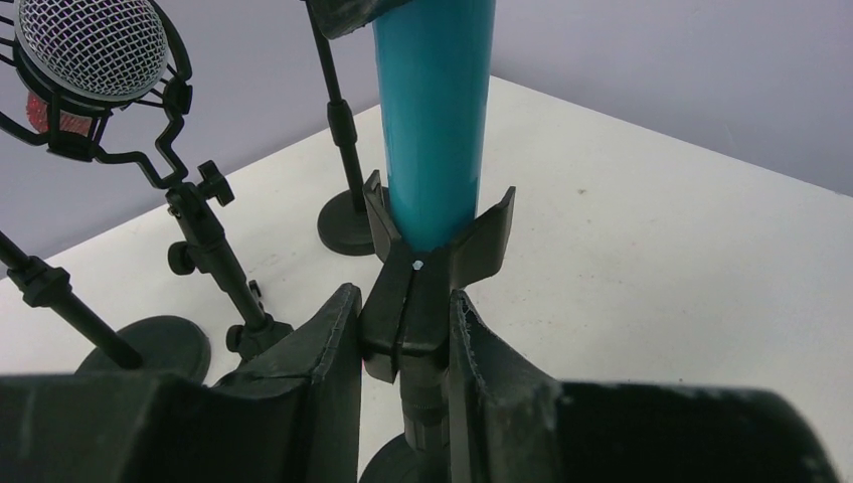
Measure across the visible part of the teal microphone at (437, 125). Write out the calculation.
True size ≈ 3.0 cm
Opposite edges: (383, 125), (484, 125)
Size in pixels = 484 - 383 = 101 px
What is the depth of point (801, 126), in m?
0.52
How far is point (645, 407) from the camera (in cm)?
3.2
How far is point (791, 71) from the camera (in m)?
0.50
